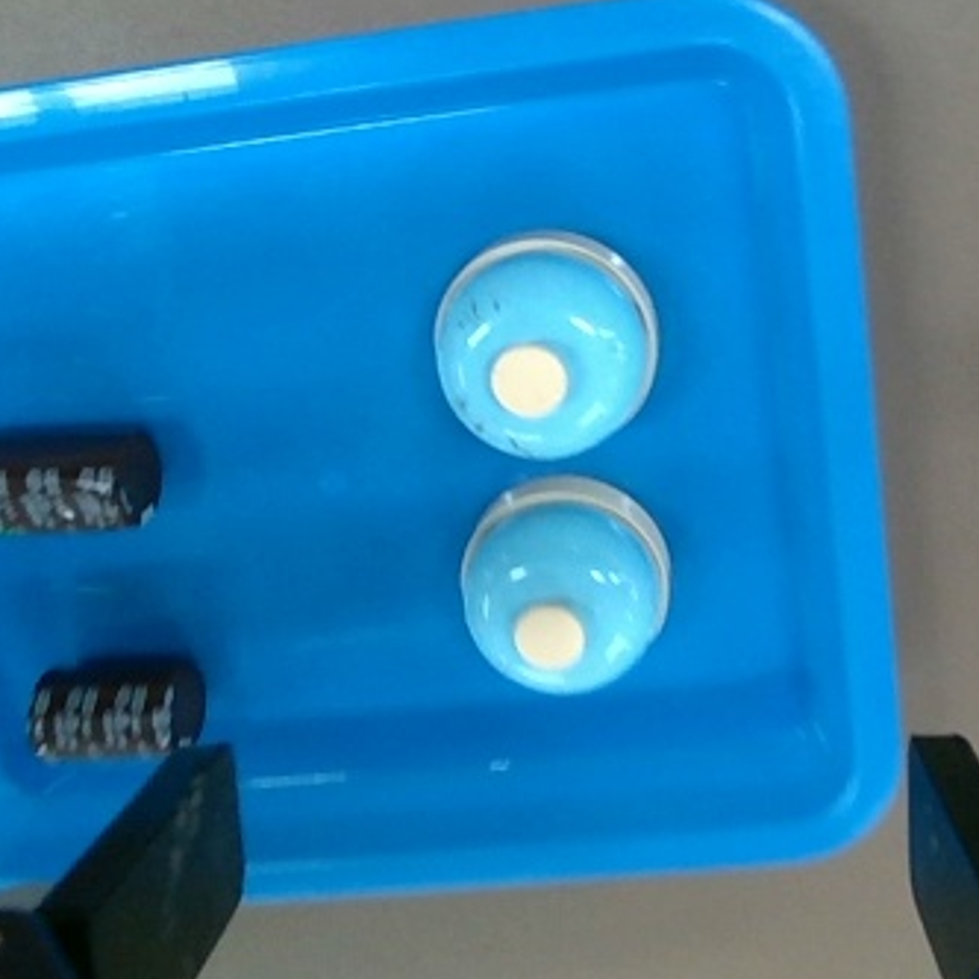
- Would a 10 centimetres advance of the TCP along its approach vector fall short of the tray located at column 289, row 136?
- yep
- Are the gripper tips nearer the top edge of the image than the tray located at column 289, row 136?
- nope
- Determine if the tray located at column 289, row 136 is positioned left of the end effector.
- yep
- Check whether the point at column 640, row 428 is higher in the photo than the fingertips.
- yep
